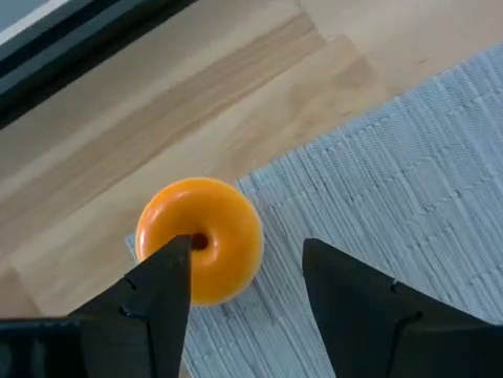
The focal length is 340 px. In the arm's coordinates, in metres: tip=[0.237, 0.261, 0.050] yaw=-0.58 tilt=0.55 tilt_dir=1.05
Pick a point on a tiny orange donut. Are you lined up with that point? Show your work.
Tiny orange donut: pixel (209, 236)
Spot straight below the gripper: (249, 253)
Error right in the picture ≈ -0.015 m
Error up in the picture ≈ 0.007 m
Picture right, in the arm's axes = (cos(yaw), sin(yaw)) = (cos(-0.58), sin(-0.58)) = (0.836, -0.548)
Picture up, in the arm's axes = (-sin(yaw), cos(yaw)) = (0.548, 0.836)
Move = error right * picture right + error up * picture up = -0.015 * (0.836, -0.548) + 0.007 * (0.548, 0.836) = (-0.009, 0.014) m
Target = tip + move = (0.237, 0.261) + (-0.009, 0.014) = (0.228, 0.275) m
Distance to move = sqrt((-0.009)^2 + 0.014^2) = 0.017 m
Lined up (within 0.02 m)? 0.017 < 0.02, so yes
